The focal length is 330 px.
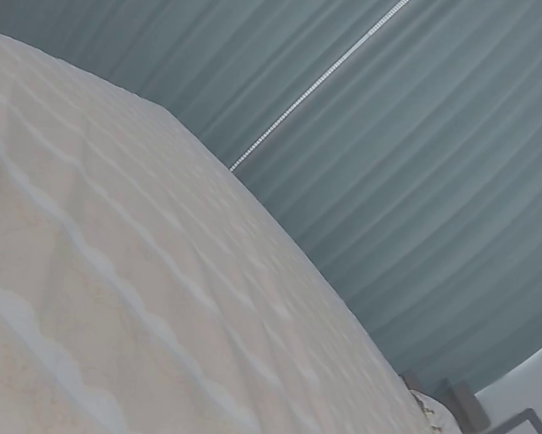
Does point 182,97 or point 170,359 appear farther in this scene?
point 182,97

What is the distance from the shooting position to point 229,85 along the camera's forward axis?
145.9cm

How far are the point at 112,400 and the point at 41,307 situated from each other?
0.179 feet

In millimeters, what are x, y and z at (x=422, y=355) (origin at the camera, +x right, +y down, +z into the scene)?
(804, 634, 1617)

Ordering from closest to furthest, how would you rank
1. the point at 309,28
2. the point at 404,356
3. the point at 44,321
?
the point at 44,321 < the point at 309,28 < the point at 404,356

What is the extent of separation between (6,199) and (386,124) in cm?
151.7

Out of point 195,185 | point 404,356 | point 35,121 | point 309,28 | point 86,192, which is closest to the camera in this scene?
point 86,192

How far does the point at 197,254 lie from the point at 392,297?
1.440m

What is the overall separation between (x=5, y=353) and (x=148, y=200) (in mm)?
251

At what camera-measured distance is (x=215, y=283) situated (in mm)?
311

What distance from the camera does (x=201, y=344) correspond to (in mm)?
211

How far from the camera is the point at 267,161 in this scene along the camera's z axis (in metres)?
1.499

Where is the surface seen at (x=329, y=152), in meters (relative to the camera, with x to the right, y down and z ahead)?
(0.250, -0.273, 1.493)

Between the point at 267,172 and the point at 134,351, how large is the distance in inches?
54.25

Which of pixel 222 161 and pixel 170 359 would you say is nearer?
pixel 170 359

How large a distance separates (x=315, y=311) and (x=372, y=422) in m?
0.226

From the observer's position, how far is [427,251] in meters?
1.538

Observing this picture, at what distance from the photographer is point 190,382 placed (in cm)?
17.1

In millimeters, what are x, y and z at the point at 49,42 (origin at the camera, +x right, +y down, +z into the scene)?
(-1019, -985, 1424)

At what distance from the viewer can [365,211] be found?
1.520 m

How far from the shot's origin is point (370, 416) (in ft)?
1.567

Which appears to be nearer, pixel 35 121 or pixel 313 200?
pixel 35 121

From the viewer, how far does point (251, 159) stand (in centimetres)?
149.8
